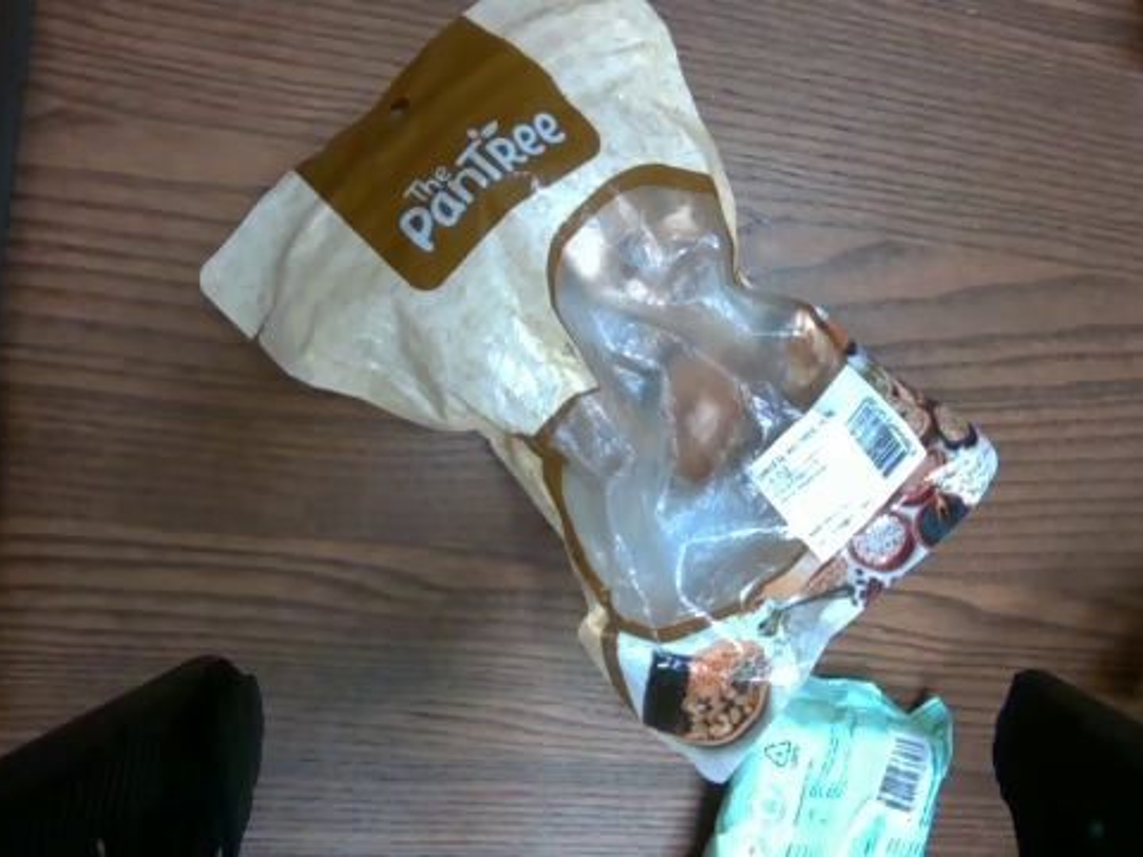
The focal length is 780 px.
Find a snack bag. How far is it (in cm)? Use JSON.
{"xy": [472, 272], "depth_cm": 19.9}
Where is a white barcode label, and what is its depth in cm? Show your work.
Location: (901, 789)
Opposite edges: (896, 810), (918, 739)
Span in pixels = √((918 - 896)² + (810 - 739)²) = 74 px
Physical span ≈ 2.5 cm
Depth = focal length × physical span / span in pixels = 780 × 2.5 / 74 = 26.4 cm
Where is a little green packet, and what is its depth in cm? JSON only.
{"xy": [844, 770], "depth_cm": 25.8}
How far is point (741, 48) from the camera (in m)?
0.26
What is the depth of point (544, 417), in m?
0.21
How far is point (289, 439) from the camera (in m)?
0.24
